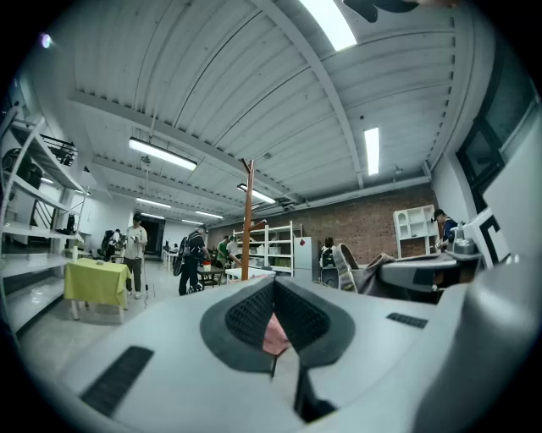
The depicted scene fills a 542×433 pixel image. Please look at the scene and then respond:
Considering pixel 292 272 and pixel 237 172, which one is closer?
pixel 237 172

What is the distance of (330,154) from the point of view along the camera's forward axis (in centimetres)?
202.4

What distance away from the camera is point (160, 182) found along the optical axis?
2.509m

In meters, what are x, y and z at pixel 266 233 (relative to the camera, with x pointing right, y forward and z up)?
(-0.151, 3.817, -0.514)

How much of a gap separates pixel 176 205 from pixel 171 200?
262 mm

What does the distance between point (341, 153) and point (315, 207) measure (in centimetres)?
190.8

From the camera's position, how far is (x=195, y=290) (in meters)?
1.877

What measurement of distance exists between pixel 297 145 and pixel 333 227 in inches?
91.84

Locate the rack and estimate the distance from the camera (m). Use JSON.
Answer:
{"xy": [247, 221], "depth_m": 0.595}

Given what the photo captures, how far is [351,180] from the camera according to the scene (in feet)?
9.158

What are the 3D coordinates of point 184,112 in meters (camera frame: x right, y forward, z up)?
(-1.123, 1.178, 1.357)

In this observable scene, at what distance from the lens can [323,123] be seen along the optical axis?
1.451 metres

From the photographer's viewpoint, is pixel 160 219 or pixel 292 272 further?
pixel 160 219

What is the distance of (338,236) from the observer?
10.250ft

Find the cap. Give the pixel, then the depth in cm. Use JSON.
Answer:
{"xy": [373, 266], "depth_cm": 13.8}

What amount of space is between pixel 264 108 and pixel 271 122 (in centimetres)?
22.0

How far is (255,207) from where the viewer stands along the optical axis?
413.1 cm

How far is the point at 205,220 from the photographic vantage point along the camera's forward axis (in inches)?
203.70
